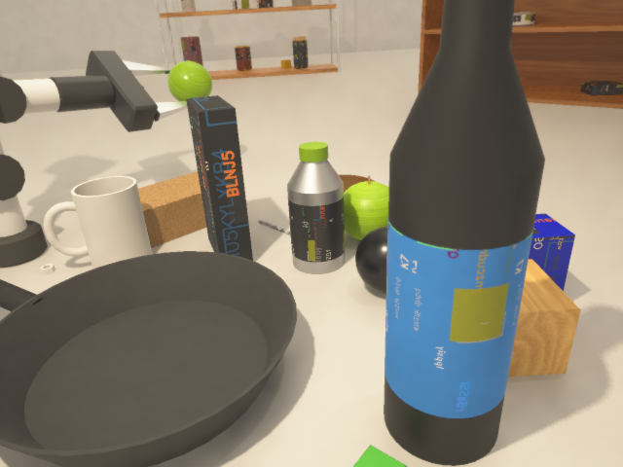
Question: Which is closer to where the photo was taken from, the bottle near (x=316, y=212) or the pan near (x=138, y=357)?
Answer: The pan

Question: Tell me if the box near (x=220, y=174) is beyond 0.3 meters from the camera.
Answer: Yes

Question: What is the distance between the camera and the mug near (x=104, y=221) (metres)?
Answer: Around 0.497 meters

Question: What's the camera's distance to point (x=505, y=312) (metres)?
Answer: Around 0.244 meters

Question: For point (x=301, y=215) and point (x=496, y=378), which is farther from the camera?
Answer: Point (x=301, y=215)

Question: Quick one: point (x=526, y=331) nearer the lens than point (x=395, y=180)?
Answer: No

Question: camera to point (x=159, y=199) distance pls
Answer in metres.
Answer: Around 0.591 meters

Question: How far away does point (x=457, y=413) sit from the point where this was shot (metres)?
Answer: Around 0.268 meters

